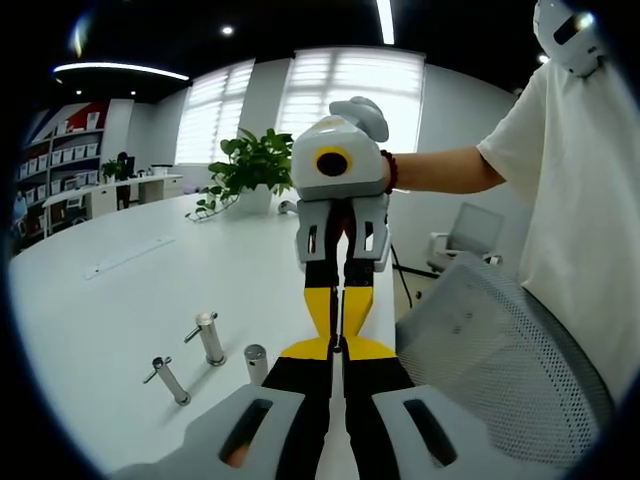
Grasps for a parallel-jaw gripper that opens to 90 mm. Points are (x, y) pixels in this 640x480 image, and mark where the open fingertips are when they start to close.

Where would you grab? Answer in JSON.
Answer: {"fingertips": [[196, 338], [222, 344]]}

